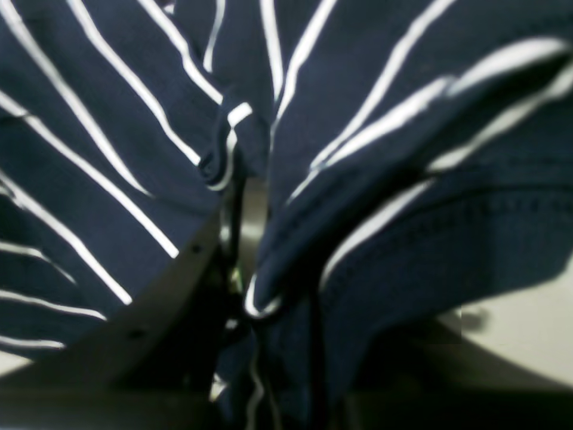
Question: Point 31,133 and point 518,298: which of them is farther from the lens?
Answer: point 518,298

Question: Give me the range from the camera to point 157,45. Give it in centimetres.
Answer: 15.2 cm

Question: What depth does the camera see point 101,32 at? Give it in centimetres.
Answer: 15.2 cm

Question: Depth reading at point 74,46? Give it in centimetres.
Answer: 15.1 cm

